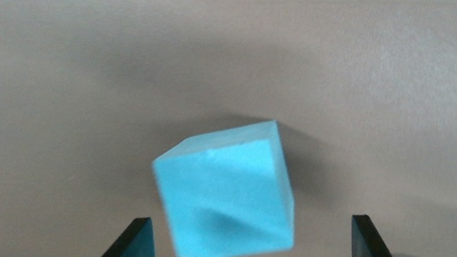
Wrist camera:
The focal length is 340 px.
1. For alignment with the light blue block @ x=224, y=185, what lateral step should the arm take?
Estimate: 0.014 m left.
